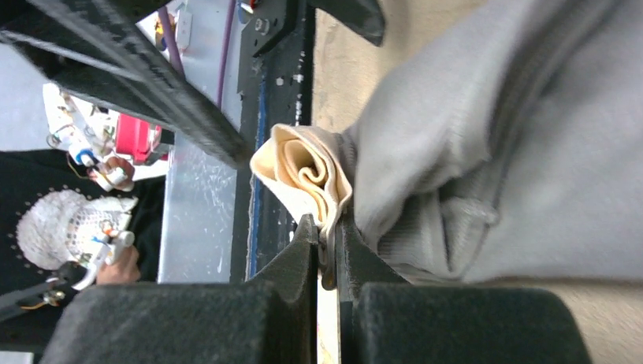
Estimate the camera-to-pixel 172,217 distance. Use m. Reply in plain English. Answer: The camera sees pixel 172,217 at a depth of 0.623 m.
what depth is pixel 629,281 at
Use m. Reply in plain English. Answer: Pixel 629,281 appears at a camera distance of 0.079 m.
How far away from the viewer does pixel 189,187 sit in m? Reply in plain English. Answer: From the lens, pixel 189,187 is about 0.510 m away.
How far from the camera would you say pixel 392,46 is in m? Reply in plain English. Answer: The range from the camera to pixel 392,46 is 0.163 m.
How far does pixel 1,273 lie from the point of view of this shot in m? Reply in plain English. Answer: The z-distance from the camera to pixel 1,273 is 0.845 m.
